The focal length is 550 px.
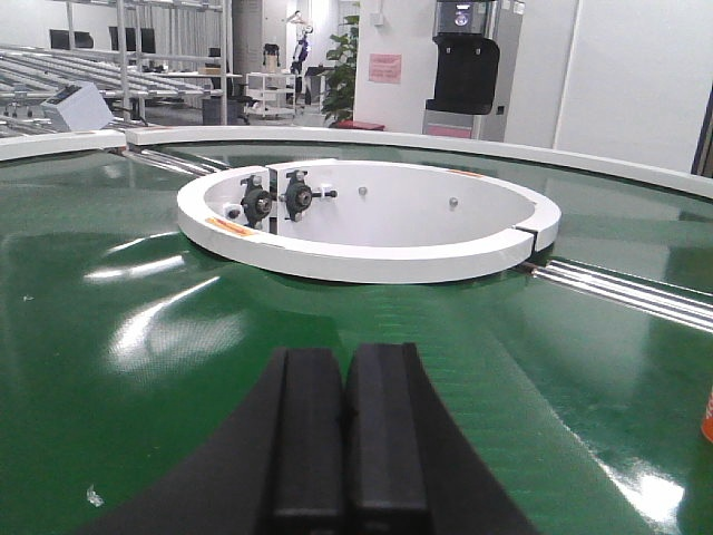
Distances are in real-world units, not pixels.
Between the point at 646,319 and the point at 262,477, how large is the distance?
1.991 feet

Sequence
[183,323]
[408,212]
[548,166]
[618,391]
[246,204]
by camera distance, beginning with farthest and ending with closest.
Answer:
[548,166] > [408,212] > [246,204] > [183,323] > [618,391]

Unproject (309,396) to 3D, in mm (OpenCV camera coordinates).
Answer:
(-7, 28, 101)

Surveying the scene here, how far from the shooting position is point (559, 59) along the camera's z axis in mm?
3300

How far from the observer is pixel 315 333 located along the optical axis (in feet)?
1.662

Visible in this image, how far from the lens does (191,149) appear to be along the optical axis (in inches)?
53.99

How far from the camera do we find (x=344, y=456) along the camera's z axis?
8.7cm

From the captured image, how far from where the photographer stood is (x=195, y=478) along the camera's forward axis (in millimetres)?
79

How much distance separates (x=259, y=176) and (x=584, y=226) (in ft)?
1.872

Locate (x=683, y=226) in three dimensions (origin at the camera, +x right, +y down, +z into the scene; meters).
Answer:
(0.572, -0.026, 0.949)

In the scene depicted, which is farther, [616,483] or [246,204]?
[246,204]

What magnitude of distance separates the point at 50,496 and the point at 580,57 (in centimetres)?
353.2

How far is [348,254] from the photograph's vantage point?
61.2 cm

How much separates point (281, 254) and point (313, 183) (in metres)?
0.507

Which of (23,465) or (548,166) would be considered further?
(548,166)

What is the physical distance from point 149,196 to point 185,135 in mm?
561

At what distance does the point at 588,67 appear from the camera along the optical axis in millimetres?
3243

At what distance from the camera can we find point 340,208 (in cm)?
115.2

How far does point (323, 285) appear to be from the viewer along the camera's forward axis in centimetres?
61.1

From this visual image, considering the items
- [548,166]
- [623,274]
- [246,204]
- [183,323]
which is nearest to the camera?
[183,323]

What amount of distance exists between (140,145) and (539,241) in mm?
1008

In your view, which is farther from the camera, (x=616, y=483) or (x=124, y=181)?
(x=124, y=181)

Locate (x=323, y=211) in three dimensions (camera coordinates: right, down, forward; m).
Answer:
(-0.052, -0.065, 1.137)
